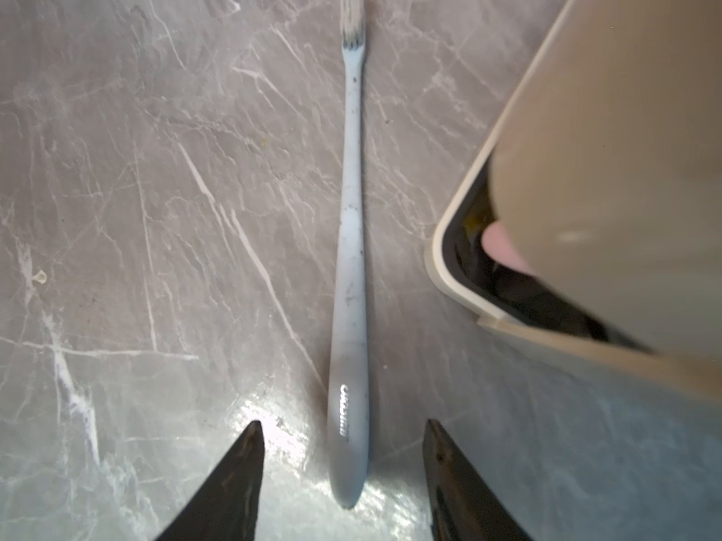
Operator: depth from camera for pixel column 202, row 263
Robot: 12.9 cm
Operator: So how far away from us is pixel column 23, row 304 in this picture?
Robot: 13.7 cm
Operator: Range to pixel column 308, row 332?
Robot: 12.2 cm
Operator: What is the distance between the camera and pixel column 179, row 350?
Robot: 12.8 cm
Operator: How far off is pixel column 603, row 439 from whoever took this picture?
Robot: 11.0 cm
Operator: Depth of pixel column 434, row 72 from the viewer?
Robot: 12.5 cm
